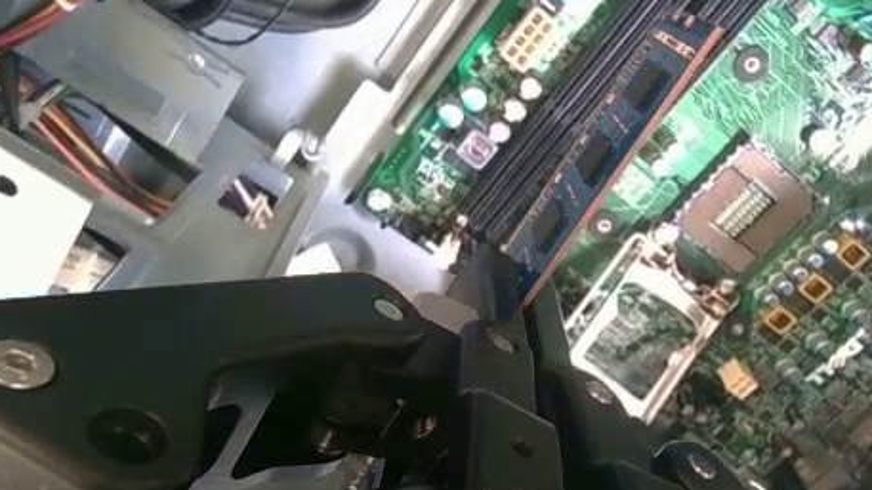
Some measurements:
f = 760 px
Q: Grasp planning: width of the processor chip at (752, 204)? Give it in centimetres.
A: 4.1 cm
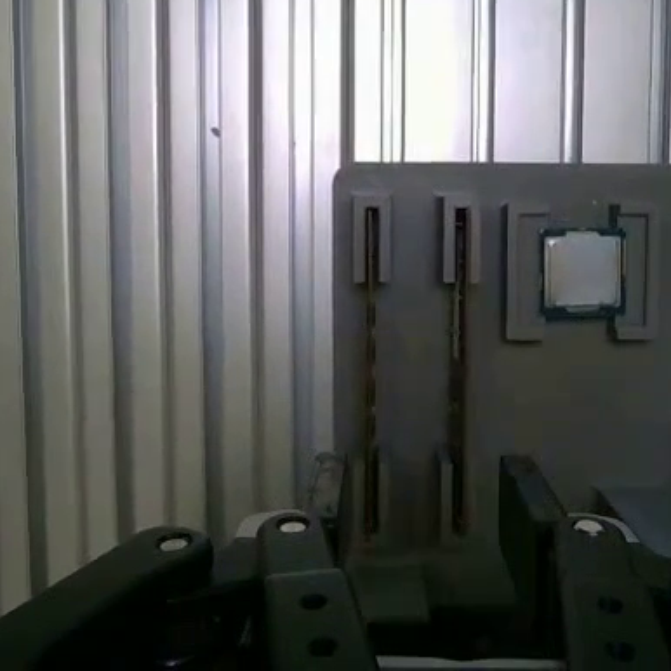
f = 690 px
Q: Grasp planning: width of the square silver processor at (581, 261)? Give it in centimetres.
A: 3.4 cm
